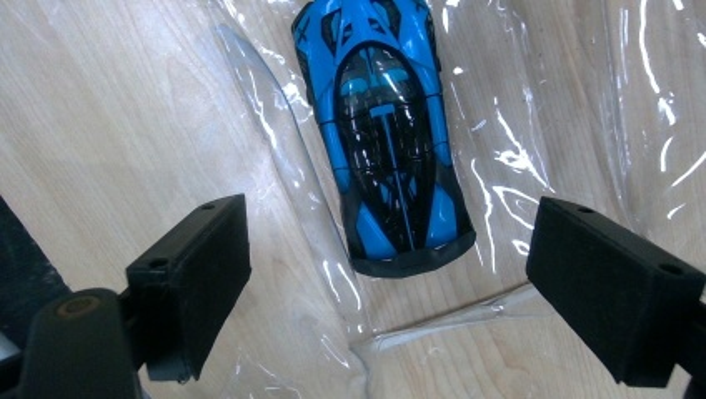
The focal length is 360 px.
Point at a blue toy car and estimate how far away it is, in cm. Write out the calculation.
Location: (363, 39)
Endpoints: (327, 146), (444, 120)
Size in the image = √((444 - 327)² + (146 - 120)²) = 120 px
Actual size ≈ 6.1 cm
Distance from the camera = focal length × actual size / size in the image = 360 × 6.1 / 120 = 18.3 cm
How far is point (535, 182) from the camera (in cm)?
22.2
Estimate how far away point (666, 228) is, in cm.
23.6
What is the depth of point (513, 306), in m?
0.247
